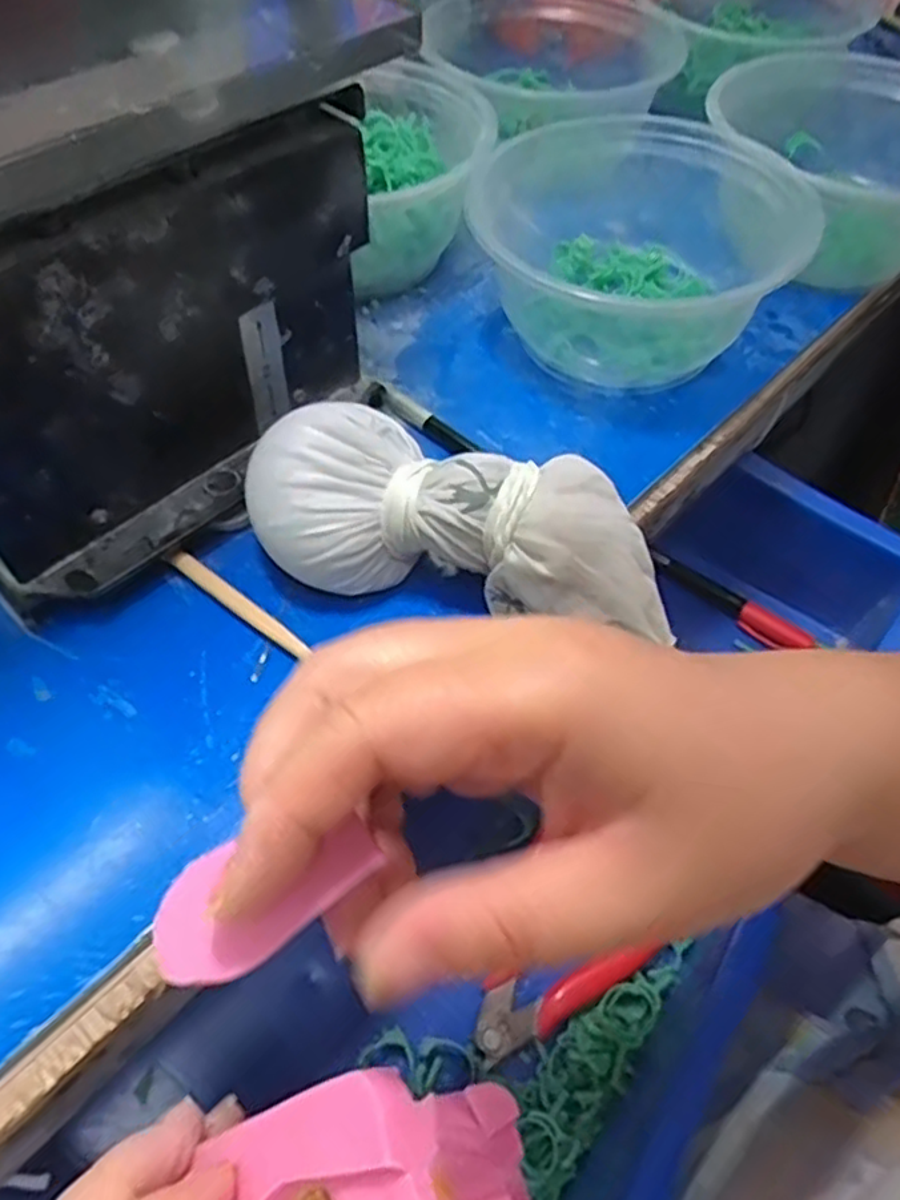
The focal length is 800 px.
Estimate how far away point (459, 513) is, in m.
0.240
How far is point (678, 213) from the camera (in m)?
0.320
